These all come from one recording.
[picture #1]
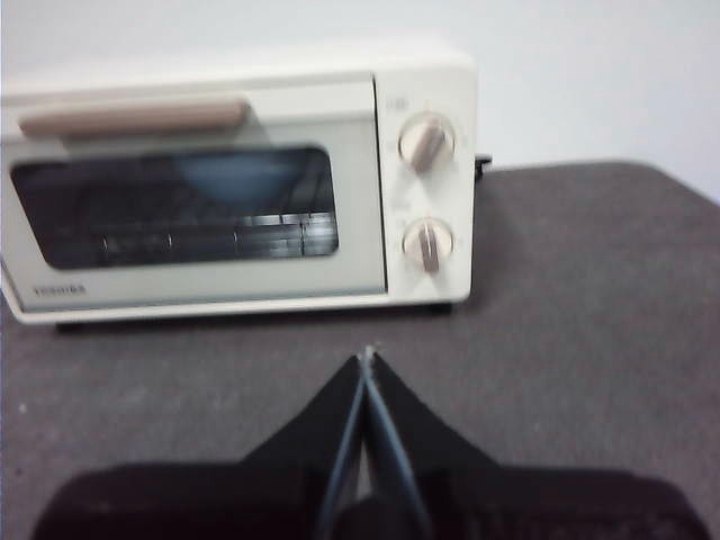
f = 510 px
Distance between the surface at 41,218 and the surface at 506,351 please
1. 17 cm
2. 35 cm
2.
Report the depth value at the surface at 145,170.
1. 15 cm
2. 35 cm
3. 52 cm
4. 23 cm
2.
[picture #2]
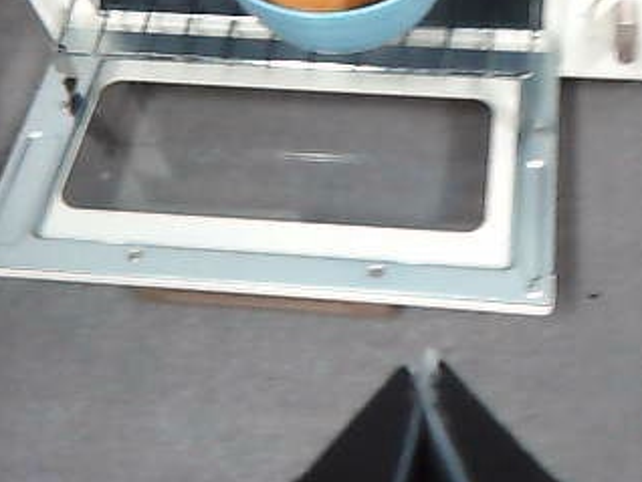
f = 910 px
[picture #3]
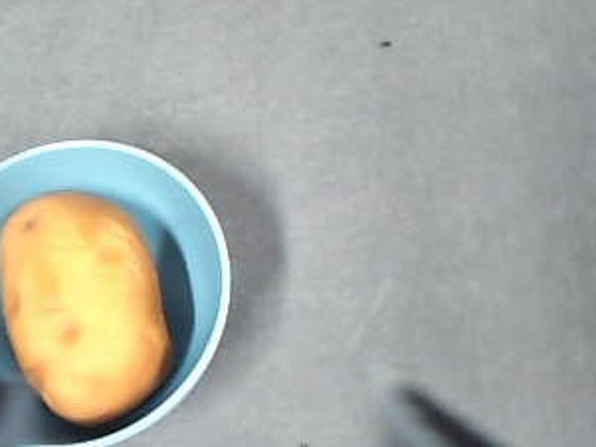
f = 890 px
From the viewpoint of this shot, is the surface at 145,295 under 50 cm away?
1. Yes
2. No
1.
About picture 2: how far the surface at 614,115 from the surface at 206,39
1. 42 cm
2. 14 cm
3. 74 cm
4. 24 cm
4.
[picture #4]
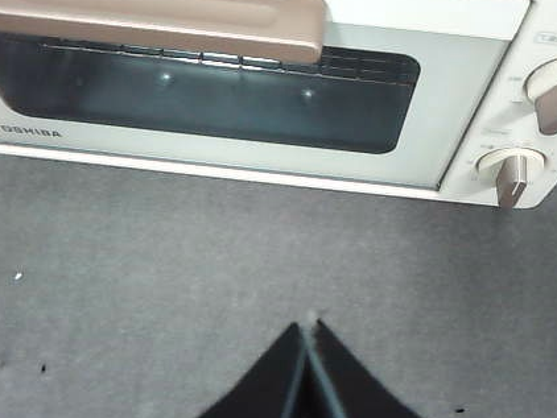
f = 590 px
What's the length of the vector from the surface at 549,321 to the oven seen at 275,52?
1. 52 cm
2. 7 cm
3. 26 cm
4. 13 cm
3.
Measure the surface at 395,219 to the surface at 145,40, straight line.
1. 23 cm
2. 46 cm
1.
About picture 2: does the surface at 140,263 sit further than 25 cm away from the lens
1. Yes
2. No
1.
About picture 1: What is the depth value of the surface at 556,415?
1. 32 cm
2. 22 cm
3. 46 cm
1.
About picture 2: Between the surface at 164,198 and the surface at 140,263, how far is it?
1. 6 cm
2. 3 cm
1.
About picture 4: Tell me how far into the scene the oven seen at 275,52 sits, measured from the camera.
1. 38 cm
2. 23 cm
2.
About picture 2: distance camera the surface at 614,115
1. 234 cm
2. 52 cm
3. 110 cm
2.
